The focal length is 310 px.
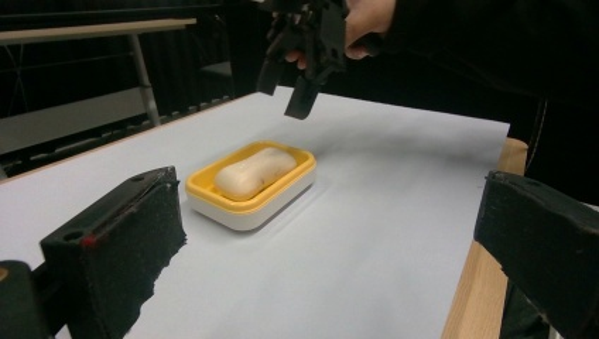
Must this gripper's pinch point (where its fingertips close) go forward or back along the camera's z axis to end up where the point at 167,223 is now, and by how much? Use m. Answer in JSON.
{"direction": "back", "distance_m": 0.029}

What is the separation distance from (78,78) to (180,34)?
75.1cm

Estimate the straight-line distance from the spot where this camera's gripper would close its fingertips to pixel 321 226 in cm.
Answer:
19.3

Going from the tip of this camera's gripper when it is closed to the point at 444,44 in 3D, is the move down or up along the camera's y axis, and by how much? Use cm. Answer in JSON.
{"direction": "up", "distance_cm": 14.6}

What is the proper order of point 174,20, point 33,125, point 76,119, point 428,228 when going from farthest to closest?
point 76,119, point 33,125, point 174,20, point 428,228

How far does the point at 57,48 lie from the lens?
1.72m

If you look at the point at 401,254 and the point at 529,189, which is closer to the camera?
the point at 529,189

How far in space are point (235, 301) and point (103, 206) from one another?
7.19 inches

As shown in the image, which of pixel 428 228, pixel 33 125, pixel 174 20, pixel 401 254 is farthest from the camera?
pixel 33 125

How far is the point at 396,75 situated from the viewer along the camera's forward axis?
0.71 meters

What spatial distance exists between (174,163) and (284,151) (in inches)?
6.69

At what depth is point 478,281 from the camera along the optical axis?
0.24 meters

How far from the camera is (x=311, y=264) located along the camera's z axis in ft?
0.84

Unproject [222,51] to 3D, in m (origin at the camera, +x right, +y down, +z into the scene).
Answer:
(-0.636, -0.976, 2.522)

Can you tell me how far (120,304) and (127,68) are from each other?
2.35 metres

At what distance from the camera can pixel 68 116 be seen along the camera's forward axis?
1627mm

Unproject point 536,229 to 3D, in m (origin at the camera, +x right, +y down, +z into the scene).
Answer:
(0.055, 0.014, 0.071)

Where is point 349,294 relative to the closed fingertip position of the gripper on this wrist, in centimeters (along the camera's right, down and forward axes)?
(2.8, 8.7, 11.7)

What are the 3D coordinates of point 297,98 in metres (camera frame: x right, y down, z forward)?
(-0.002, -0.071, 0.303)

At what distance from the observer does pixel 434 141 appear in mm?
468

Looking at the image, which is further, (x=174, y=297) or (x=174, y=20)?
(x=174, y=20)

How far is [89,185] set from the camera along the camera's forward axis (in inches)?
14.84

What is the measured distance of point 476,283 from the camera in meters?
0.24

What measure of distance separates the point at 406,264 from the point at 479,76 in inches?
9.84

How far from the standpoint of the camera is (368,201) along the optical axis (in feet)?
1.10

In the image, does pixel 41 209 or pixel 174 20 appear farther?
pixel 174 20

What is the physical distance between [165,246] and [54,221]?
0.32 metres
